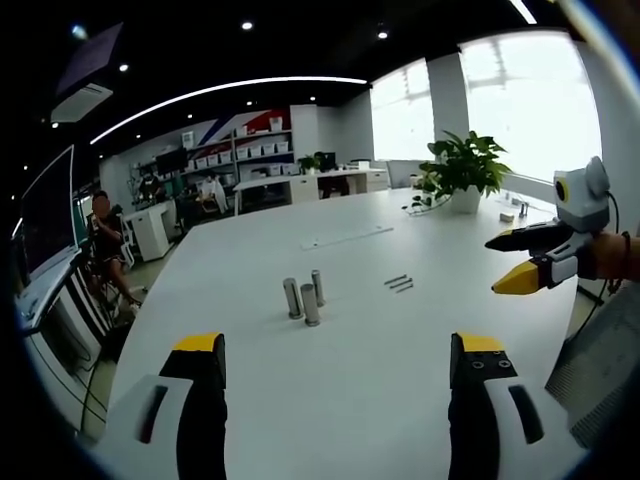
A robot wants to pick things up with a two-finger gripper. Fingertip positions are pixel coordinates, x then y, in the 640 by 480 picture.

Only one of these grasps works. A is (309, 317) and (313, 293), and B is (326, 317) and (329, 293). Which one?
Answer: A

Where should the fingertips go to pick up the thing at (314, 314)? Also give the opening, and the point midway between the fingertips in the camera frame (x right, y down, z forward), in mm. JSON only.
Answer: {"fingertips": [[299, 304], [321, 305]], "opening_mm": 33, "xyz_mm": [-32, 88, 292]}

